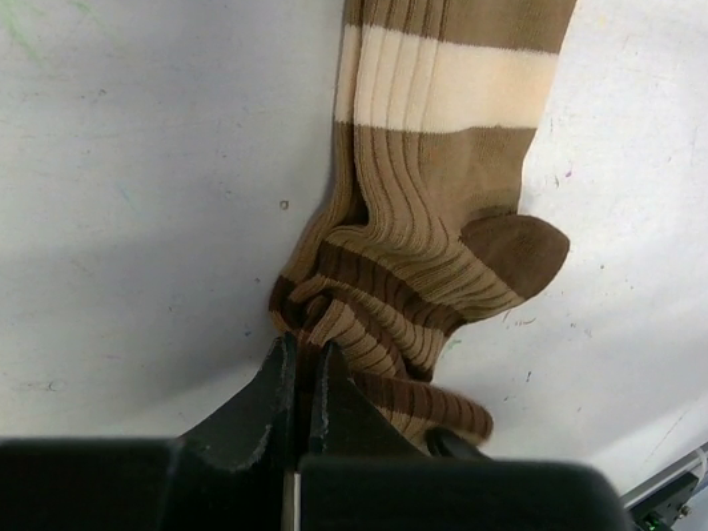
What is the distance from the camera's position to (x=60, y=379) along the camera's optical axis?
12.7 cm

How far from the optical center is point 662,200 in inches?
10.11

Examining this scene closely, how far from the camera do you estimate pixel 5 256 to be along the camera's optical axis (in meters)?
0.109

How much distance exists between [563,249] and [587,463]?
238mm

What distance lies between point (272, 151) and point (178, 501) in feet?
0.356

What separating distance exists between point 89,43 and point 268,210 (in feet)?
0.184

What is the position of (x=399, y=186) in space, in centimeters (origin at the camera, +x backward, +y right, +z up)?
(-14.9, 1.3, 2.2)

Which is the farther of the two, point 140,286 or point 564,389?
point 564,389

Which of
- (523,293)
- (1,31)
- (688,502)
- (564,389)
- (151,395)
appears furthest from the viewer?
(688,502)

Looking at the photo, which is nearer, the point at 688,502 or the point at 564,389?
the point at 564,389

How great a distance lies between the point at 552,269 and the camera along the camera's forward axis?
0.602 ft

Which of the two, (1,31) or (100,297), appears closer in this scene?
(1,31)

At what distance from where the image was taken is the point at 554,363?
26.6 centimetres

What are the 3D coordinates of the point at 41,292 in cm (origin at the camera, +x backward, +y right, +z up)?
(-11.6, -7.2, -0.6)

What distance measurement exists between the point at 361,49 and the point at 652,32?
131mm

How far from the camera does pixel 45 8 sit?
0.319ft

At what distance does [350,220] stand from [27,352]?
0.297 feet

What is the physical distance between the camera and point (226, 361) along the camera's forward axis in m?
0.153

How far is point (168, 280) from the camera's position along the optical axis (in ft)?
0.435

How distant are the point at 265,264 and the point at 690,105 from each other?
0.673ft

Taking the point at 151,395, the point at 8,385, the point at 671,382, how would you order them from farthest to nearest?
the point at 671,382, the point at 151,395, the point at 8,385

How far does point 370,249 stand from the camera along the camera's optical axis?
0.510 feet

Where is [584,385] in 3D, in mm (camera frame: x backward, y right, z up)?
(-298, 132, -69)
